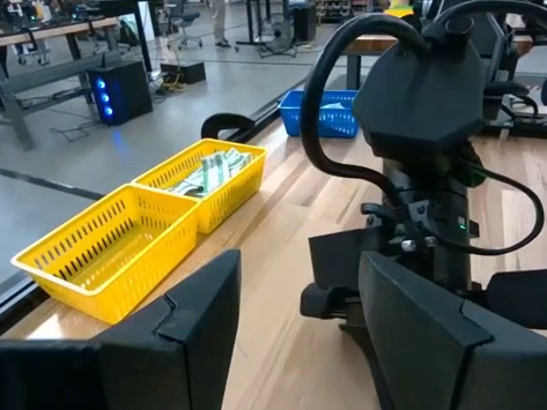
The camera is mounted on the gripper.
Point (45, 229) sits seven feet from the camera.
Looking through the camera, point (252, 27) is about seventeen feet away.
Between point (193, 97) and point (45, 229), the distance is eight feet.
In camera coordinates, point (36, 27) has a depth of ten feet.
